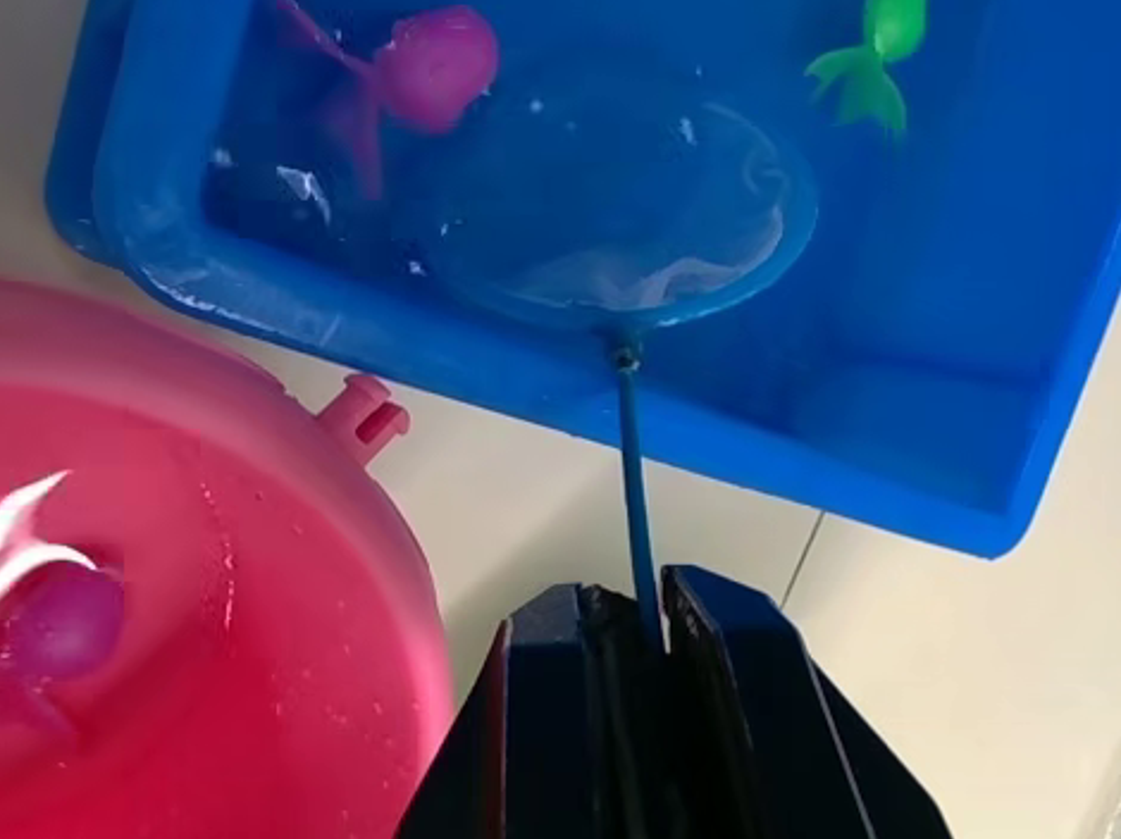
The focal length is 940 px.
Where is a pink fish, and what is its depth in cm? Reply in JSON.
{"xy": [435, 65], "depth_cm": 16.6}
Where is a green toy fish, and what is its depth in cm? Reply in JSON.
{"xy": [864, 77], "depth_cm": 23.1}
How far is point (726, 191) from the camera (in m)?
0.168
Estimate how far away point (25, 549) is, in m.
0.166
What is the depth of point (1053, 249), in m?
0.211
